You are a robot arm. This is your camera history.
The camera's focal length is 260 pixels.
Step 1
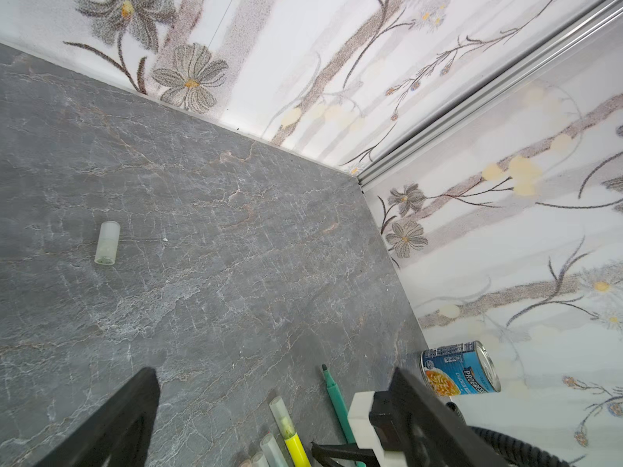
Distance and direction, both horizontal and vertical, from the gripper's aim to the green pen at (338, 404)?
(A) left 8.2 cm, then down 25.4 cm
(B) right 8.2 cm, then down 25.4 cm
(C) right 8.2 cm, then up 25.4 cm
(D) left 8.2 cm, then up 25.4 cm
B
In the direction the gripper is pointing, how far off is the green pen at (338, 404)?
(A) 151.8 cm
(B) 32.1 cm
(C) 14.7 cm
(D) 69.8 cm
C
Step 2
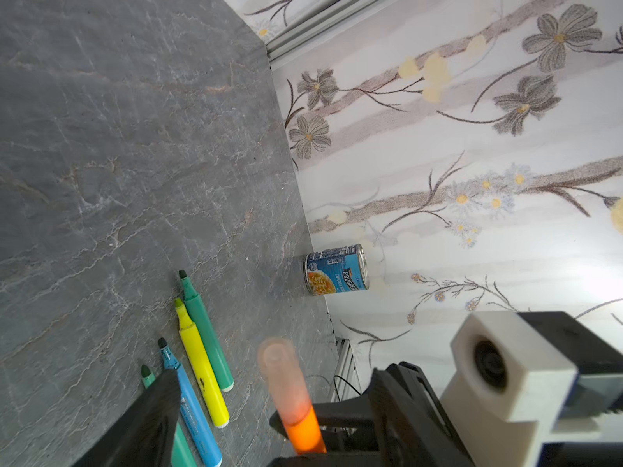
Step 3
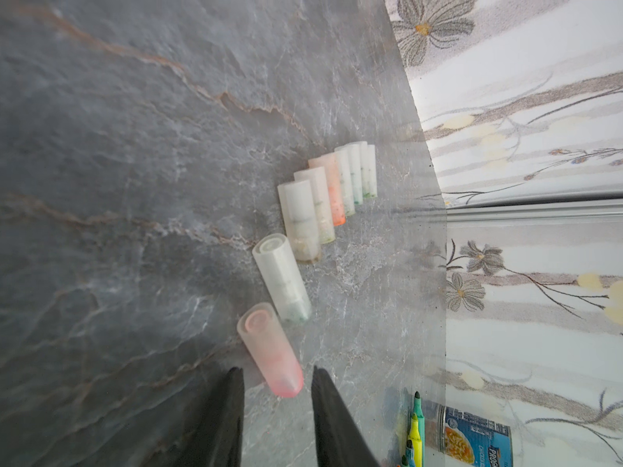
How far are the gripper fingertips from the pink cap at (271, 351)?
1.2 cm.
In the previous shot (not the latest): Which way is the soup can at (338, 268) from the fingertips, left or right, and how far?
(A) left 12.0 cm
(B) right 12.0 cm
B
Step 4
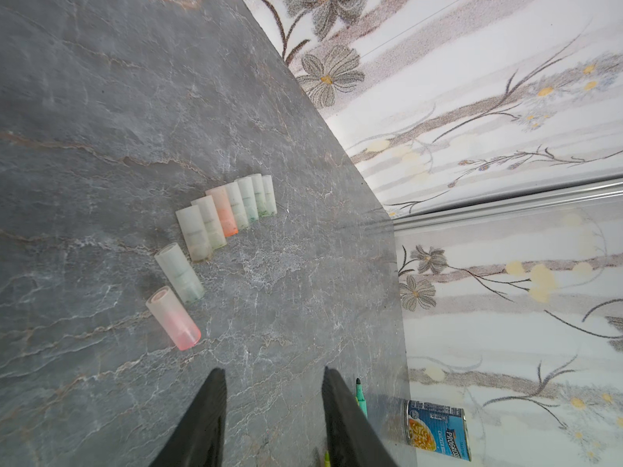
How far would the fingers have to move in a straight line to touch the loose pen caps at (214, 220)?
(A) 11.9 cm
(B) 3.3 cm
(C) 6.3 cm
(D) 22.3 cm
A
